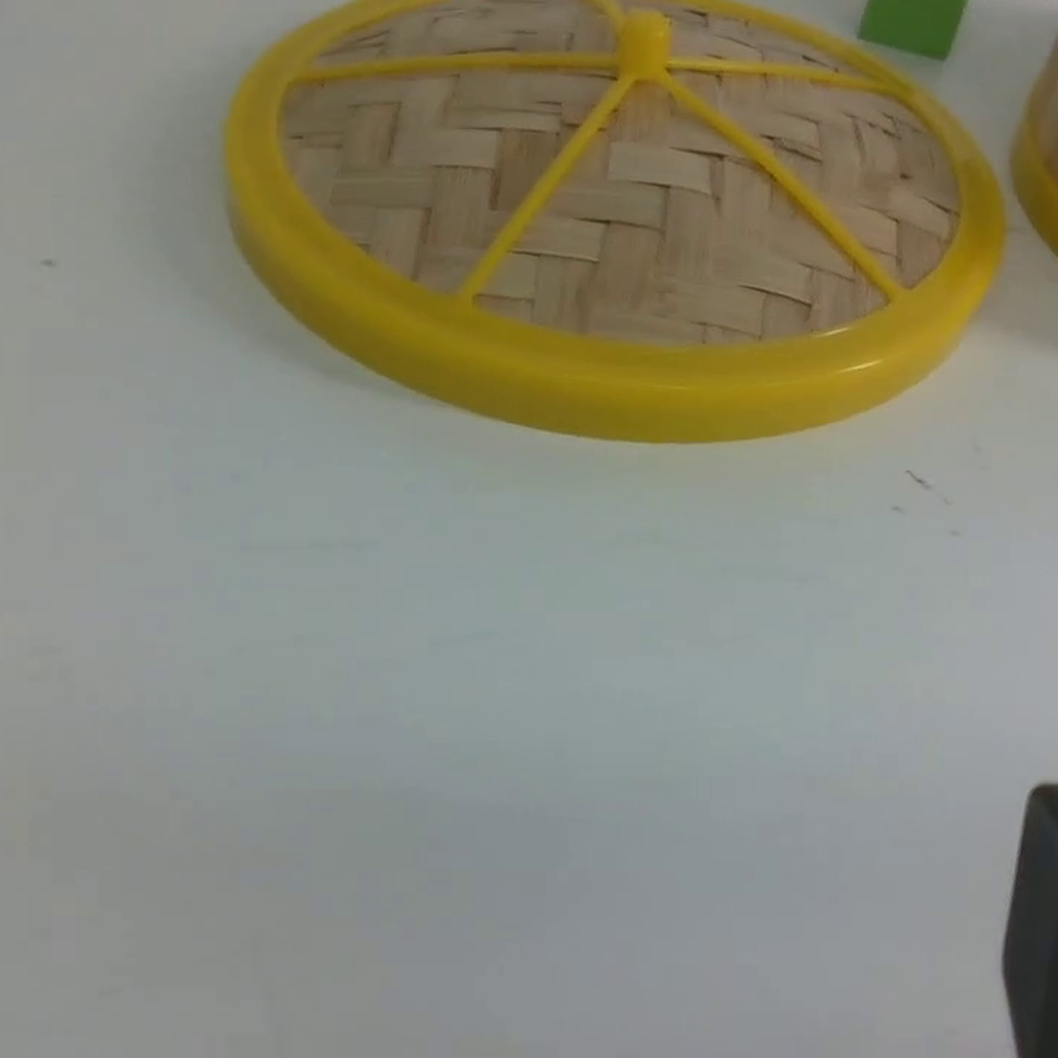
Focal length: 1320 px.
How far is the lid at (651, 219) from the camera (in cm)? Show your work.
True span ≈ 20.9 cm
Endpoints: (235, 208), (1000, 230)
Span in the image = √((1000 - 235)² + (230 - 208)²) = 765 px
Depth = focal length × true span / span in the image = 1320 × 20.9 / 765 = 36.1 cm
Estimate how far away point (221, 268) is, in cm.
34.4
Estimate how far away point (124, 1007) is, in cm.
20.6
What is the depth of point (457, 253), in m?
0.32
